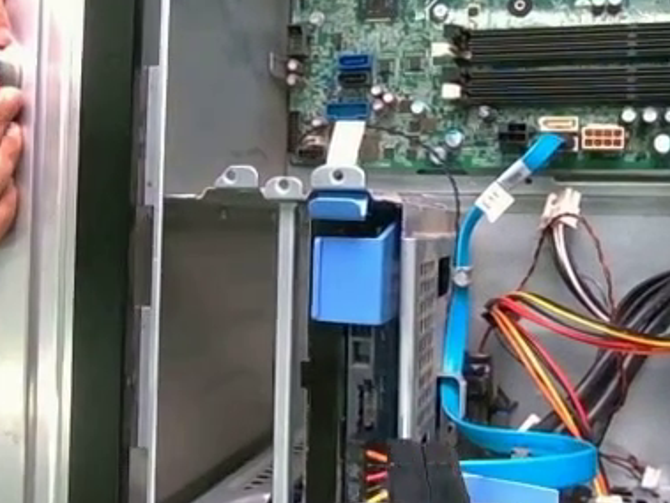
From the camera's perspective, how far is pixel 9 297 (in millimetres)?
455

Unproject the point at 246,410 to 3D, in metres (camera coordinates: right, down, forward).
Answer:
(-0.041, 0.074, 0.336)

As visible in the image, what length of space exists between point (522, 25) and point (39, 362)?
347 mm

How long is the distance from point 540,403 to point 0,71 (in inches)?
14.86

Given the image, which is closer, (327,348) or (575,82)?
(327,348)

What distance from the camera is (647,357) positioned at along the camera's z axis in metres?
0.33

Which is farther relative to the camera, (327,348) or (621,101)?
(621,101)

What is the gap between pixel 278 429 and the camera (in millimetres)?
226

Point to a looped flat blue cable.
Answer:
(458, 327)

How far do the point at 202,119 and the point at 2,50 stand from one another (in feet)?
0.75

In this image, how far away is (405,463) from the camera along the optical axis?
15.5 centimetres

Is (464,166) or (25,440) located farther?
(25,440)

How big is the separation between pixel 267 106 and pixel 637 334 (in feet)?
0.67

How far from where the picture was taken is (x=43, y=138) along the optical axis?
44.3 cm

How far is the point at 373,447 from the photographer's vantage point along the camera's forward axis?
21.6 centimetres

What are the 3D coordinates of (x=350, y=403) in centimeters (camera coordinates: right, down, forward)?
(0.5, 4.7, 22.0)

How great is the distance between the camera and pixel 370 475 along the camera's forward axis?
0.21m

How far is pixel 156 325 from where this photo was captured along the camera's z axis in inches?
8.89
